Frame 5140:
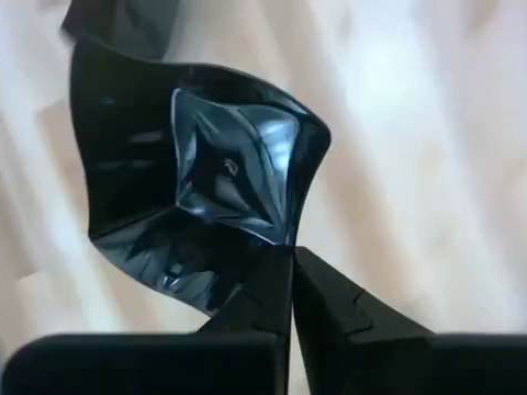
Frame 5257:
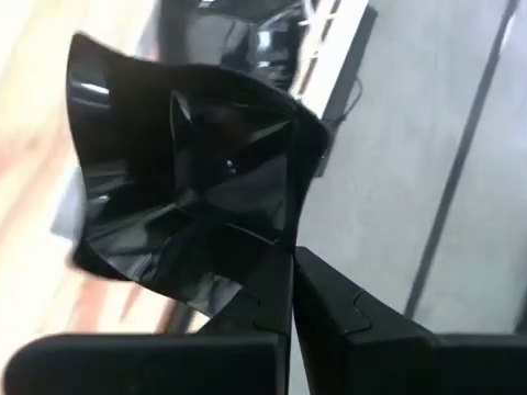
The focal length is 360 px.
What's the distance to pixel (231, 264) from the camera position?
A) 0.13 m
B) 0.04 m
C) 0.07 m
A
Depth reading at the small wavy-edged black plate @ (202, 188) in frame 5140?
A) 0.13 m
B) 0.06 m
A
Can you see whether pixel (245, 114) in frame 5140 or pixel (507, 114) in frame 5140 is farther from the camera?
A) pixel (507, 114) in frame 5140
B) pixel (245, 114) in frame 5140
A
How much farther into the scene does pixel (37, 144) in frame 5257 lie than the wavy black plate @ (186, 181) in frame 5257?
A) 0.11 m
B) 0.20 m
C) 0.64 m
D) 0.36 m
B
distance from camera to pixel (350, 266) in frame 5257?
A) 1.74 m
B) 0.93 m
A
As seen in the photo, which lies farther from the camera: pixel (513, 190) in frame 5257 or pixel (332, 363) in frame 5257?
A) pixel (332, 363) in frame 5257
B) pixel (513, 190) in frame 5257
B
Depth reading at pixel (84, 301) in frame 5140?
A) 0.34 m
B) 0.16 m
A
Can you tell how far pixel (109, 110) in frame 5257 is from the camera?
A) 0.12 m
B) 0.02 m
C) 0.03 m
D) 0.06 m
A
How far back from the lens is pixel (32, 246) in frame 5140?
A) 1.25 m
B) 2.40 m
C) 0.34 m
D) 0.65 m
C
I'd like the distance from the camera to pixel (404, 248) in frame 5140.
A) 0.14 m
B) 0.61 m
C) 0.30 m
C
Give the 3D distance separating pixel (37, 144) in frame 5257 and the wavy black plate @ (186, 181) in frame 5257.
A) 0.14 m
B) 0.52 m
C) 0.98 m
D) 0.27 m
D
